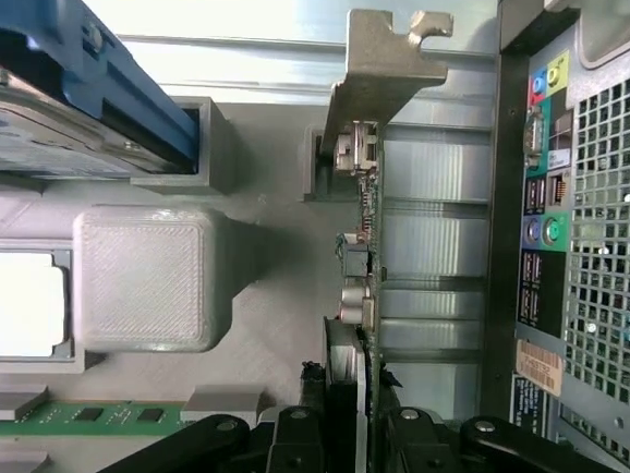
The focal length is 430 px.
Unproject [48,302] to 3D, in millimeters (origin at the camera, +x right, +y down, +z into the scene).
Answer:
(-127, 32, 205)

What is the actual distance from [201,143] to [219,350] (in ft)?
0.351

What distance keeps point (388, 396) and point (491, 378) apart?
0.118 meters

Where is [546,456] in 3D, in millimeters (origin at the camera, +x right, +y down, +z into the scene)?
(49, 46, 86)

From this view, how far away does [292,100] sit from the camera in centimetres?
22.9

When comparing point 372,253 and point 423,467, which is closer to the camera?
point 423,467

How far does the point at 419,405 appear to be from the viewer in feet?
0.755

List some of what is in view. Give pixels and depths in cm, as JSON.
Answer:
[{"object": "plain silver bracket", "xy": [384, 61], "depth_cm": 9.8}, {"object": "gpu", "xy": [362, 256], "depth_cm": 14.2}]

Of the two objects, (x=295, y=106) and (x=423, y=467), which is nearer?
(x=423, y=467)

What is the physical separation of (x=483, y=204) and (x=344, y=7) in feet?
0.420

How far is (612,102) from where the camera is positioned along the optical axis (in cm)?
15.3

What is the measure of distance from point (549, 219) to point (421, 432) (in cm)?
13.5

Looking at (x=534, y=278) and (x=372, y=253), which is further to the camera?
(x=534, y=278)

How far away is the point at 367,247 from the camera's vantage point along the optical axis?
141 mm

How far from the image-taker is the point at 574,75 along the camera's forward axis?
17.6cm

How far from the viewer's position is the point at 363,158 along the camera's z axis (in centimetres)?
13.2

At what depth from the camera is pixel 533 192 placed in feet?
0.668

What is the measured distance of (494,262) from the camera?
0.701 ft
